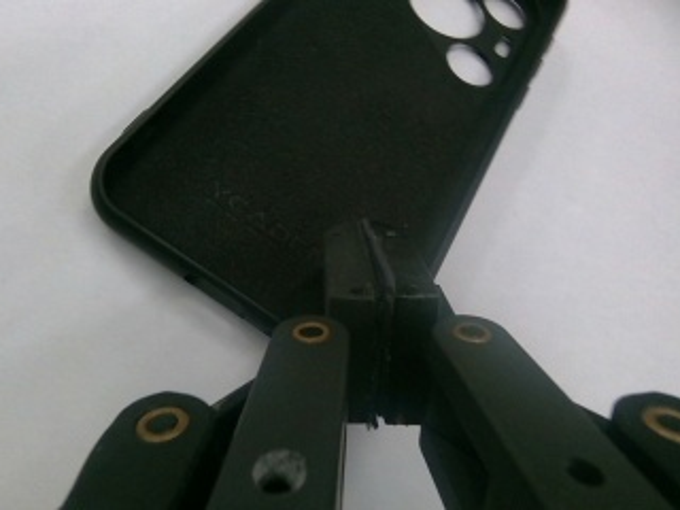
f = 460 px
Can you tell me which is farther away, point (389,317) or point (139,117)?
=> point (139,117)
I'd like to know which is nearer the camera: point (336,264) or point (383,196).
=> point (336,264)
Using depth, how far is point (139,117) from point (389,317)?
=> 0.079 m
the depth at point (69,392)?
=> 0.088 m
Of point (226,156) and point (413,22), which sits deeper in the scene?
=> point (413,22)
How far is it from point (226,156) over to point (69,392)?
=> 0.059 m
Please determine how far apart point (383,196) and point (413,22) are.
=> 0.078 m
